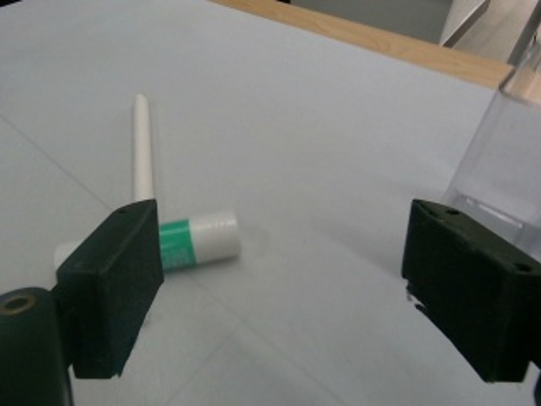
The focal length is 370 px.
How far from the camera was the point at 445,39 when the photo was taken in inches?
61.59

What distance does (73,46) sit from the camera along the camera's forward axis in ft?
1.286

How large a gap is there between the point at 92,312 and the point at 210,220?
0.131 meters

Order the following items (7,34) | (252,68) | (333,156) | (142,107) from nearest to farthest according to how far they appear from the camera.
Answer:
(333,156) → (142,107) → (252,68) → (7,34)

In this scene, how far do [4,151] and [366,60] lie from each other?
0.330 meters

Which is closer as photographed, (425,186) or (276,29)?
(425,186)

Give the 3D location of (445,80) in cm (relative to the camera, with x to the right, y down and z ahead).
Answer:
(15.7, -11.0, 33.8)

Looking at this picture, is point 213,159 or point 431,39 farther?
point 431,39

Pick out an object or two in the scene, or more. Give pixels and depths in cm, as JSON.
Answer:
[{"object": "glue stick", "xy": [183, 239], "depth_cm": 19.0}]

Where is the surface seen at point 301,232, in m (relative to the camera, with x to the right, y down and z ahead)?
(0.018, 0.018, 0.222)

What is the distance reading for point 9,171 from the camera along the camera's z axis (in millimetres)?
259

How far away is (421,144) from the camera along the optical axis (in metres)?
0.276

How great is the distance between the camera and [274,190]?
0.245m

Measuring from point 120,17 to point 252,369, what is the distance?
447mm

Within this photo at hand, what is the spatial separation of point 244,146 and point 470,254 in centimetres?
21.3

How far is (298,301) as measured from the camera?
0.191 metres

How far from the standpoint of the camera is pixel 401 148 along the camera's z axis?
0.274 meters

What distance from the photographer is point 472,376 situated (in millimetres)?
169
